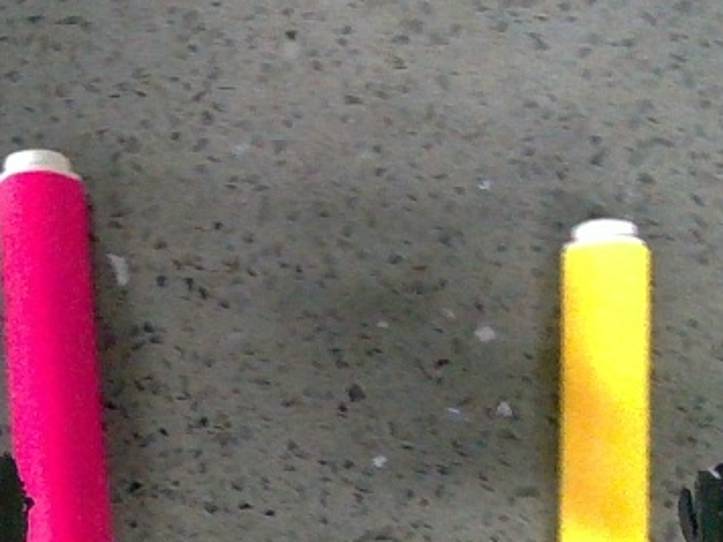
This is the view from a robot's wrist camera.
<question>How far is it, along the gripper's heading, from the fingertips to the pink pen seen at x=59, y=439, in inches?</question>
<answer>about 1.3 in</answer>
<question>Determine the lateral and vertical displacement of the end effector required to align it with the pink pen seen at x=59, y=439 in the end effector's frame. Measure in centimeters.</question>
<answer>left 4.6 cm and down 2.0 cm</answer>
